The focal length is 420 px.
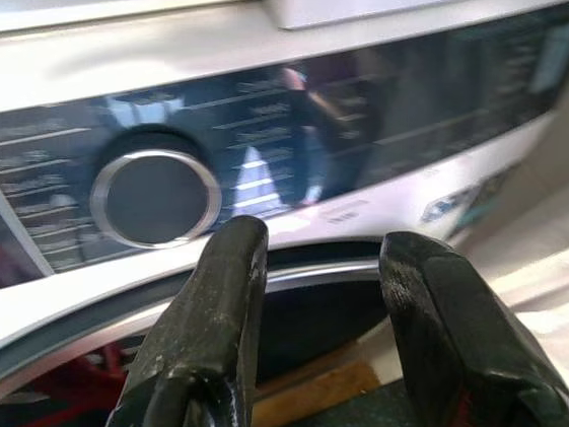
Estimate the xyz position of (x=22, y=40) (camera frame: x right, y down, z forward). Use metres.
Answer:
(-0.088, -0.058, 0.142)

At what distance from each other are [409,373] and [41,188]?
161mm

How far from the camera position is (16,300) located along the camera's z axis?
0.219 metres

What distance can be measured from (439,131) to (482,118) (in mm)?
35

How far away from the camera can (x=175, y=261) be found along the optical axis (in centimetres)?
24.4

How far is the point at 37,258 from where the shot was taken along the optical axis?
0.657 feet

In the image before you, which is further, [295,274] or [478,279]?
[295,274]

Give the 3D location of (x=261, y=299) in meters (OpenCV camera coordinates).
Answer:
(-0.005, 0.018, 0.085)

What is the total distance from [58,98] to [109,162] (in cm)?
2.9

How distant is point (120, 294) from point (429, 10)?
0.228m

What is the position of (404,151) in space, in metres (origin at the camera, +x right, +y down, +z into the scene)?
(0.074, -0.038, 0.255)

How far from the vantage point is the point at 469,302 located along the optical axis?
0.064 m

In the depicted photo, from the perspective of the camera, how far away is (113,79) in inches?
6.11

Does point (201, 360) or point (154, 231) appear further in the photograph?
point (154, 231)

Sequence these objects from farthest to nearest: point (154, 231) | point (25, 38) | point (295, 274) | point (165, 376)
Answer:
point (295, 274), point (154, 231), point (25, 38), point (165, 376)

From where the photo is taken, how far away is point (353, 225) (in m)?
0.291

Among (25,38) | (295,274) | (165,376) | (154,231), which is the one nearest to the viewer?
(165,376)

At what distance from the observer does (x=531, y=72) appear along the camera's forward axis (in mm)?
256

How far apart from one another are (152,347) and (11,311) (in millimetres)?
209

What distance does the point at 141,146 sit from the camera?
16.7cm

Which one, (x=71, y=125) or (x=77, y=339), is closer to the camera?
(x=71, y=125)

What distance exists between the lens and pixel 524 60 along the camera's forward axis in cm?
24.5
